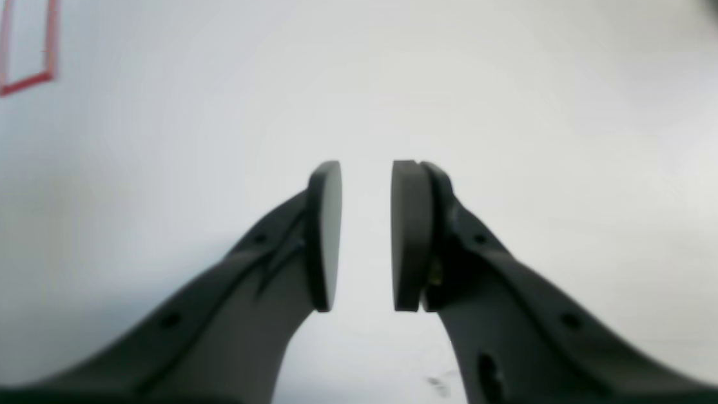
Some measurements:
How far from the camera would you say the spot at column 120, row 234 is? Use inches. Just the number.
12.2
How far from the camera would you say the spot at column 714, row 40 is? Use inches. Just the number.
6.9
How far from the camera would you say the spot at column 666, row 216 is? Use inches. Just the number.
6.9
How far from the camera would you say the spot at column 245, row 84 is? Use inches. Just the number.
11.0
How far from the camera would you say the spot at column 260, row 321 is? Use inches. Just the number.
3.0
